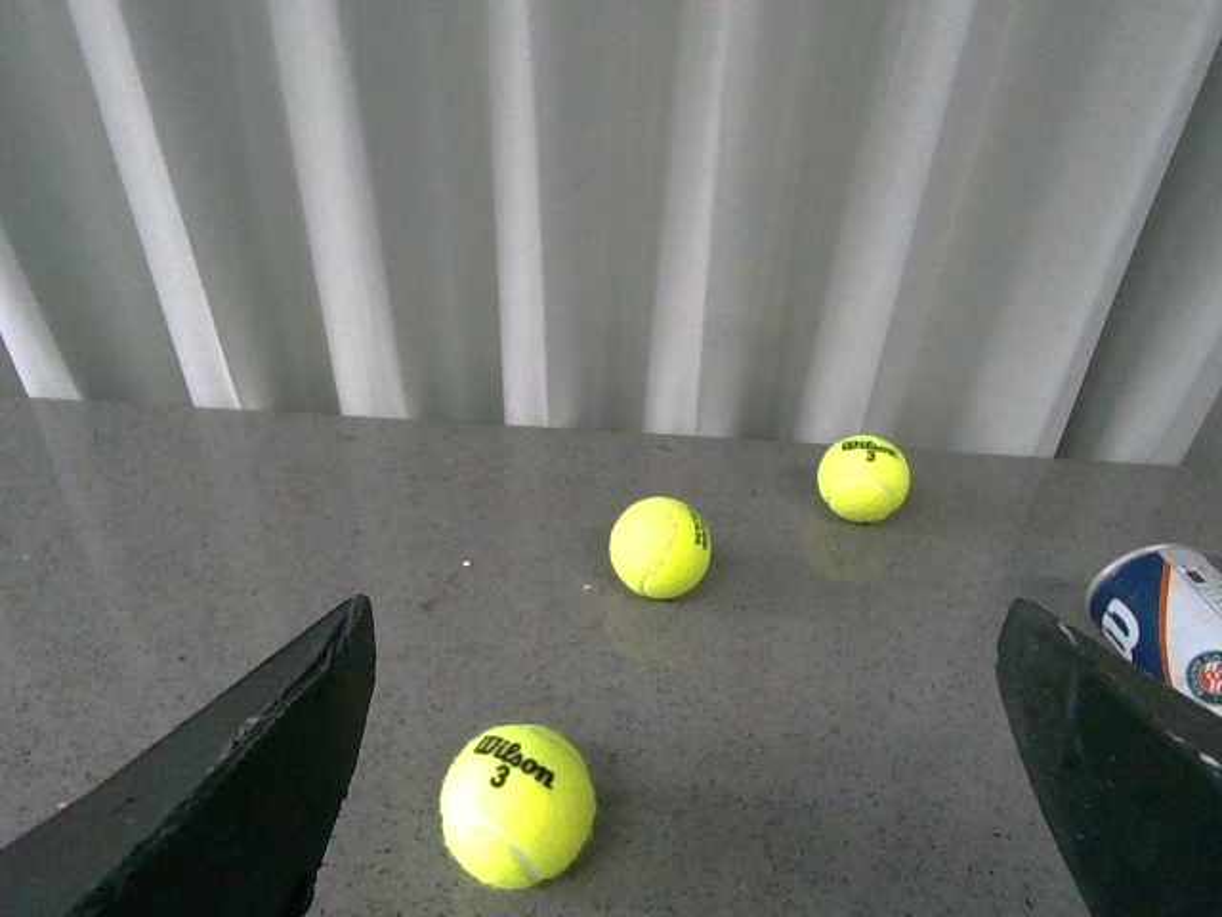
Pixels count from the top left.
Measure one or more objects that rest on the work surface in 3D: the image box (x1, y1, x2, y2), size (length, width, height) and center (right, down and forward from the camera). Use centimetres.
yellow tennis ball: [439, 724, 596, 888]; [6.4, 4.8, 6.1]; [-4.0, 15.9, 33.0] cm

